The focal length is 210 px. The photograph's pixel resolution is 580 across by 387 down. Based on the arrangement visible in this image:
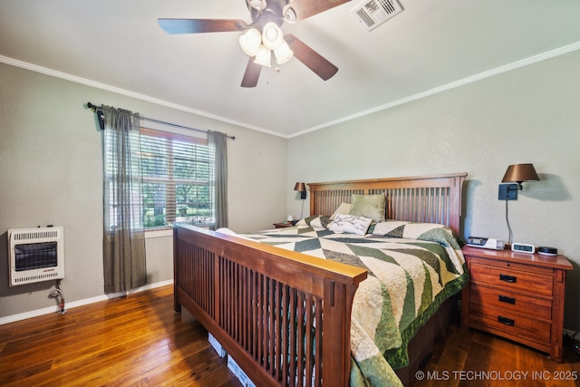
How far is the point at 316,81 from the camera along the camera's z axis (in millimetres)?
2287

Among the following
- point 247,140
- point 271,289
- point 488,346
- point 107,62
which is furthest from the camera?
point 247,140

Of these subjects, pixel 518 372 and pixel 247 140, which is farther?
pixel 247 140

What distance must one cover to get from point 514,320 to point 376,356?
1.75m

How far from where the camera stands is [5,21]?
153cm

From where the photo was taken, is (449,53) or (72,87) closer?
(449,53)

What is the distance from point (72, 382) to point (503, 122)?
4.00m

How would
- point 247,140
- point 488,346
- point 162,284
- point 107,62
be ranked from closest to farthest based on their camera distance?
point 488,346 < point 107,62 < point 162,284 < point 247,140

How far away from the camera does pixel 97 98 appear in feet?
7.80

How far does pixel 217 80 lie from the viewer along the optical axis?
2289mm

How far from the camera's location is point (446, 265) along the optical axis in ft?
5.82

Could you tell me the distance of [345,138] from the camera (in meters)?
3.34

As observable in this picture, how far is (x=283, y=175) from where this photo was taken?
4.21 metres

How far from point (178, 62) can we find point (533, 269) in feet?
11.3

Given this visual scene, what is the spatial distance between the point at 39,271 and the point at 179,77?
2.34 metres

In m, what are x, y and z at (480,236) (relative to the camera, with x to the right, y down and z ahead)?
(1.95, 0.44, 2.16)

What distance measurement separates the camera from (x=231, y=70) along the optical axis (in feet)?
6.91

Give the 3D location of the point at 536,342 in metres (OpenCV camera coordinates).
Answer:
(1.85, 1.11, 1.58)

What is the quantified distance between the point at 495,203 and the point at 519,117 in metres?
0.83

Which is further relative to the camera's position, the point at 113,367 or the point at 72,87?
the point at 72,87

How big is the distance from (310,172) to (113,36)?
2936 mm

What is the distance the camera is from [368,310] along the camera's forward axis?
934mm

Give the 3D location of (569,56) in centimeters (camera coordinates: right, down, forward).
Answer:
(236, -116, 178)
